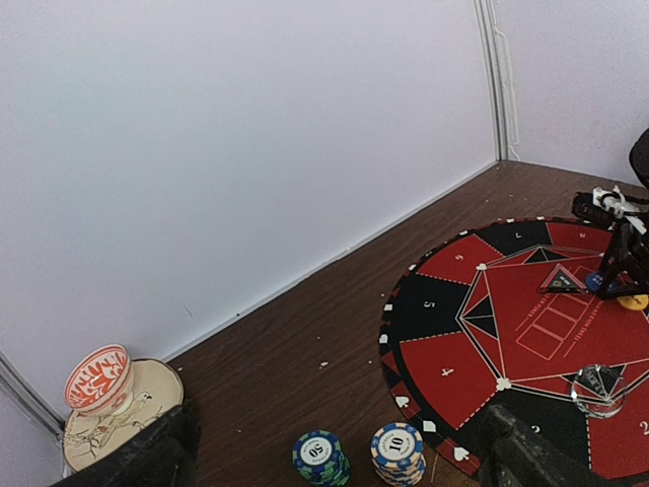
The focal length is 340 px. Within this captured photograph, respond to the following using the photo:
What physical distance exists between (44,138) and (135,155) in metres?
0.130

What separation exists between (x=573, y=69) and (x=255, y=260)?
82.0 cm

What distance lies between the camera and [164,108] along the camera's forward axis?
387 millimetres

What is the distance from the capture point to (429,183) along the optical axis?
0.722m

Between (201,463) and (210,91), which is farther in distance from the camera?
(210,91)

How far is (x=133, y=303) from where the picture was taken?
43.3 centimetres

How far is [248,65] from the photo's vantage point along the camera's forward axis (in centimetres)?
43.3

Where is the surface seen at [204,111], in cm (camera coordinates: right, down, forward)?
(-17.8, -19.6, 41.9)

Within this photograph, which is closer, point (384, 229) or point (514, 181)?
point (384, 229)

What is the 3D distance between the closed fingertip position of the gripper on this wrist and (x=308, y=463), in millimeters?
185

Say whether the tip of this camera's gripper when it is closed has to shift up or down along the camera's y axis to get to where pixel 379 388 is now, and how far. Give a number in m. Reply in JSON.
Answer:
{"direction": "down", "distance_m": 0.090}

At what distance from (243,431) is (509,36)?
98.9 centimetres

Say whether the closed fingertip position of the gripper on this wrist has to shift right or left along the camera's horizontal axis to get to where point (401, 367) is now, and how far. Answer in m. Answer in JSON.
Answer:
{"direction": "right", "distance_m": 0.072}

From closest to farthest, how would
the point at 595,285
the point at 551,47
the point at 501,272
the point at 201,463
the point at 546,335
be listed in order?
the point at 201,463
the point at 546,335
the point at 595,285
the point at 501,272
the point at 551,47

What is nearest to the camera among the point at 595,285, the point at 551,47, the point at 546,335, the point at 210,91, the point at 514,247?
the point at 546,335

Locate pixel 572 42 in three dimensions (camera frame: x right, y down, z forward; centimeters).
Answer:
(55.1, -48.8, 55.1)

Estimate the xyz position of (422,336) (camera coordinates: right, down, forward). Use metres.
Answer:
(0.105, 0.098, 0.388)

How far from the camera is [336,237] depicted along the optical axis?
0.613m

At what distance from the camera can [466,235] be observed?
55.1 cm

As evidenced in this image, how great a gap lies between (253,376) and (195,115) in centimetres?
35.3

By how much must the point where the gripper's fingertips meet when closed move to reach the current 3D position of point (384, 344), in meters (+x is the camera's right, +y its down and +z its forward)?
(0.059, 0.054, 0.300)

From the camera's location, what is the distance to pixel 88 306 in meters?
0.393

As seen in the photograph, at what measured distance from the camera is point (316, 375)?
37.9 cm

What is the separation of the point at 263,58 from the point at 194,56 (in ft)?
0.342

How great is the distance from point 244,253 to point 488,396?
0.393m

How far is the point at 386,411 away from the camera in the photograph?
315 millimetres

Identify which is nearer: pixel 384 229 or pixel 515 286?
pixel 515 286
